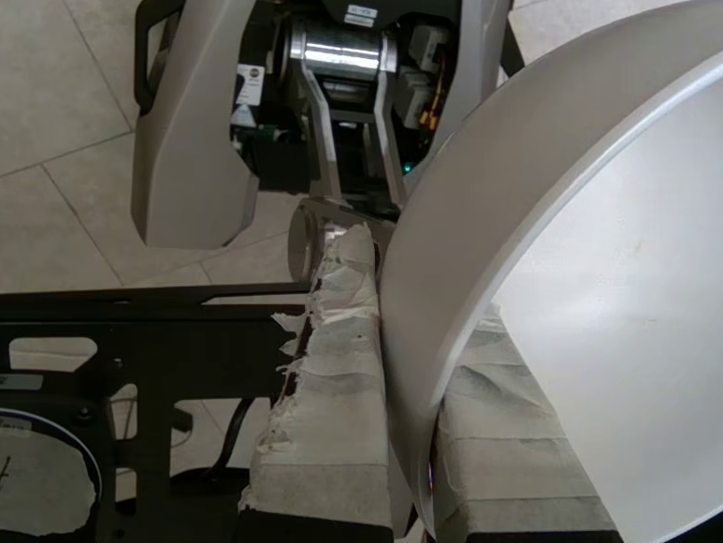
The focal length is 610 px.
Query: How much depth separates point (327, 213) from point (358, 109)?
Result: 242 mm
Query: For the log: distance between point (225, 156) and point (300, 185)?
Result: 249 mm
Query: In terms of distance to the camera, which is greater: point (328, 114) or point (300, 185)?
Result: point (300, 185)
Query: Would point (93, 22) be farther from the viewpoint than point (269, 274)? True or false?
Result: false
Query: Now find how far point (93, 22) is from point (358, 109).
Result: 465 mm
Query: Report the depth value at point (225, 156).
Result: 918 mm
Query: how far is point (327, 213) from point (269, 274) in real life
Result: 724 mm
